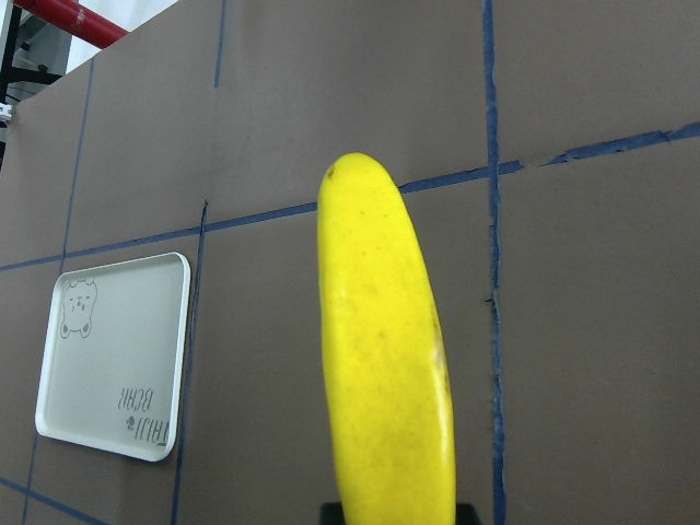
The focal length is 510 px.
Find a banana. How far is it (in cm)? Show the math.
Location: (385, 365)
Edges: (322, 348), (441, 334)
Apparent span = √((441 - 322)² + (348 - 334)²) = 120 px
Real span ≈ 3.3 cm
Depth = focal length · real span / apparent span = 510 · 3.3 / 120 = 14.0 cm
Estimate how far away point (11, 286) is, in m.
1.04
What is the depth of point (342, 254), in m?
0.15
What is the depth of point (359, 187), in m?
0.17
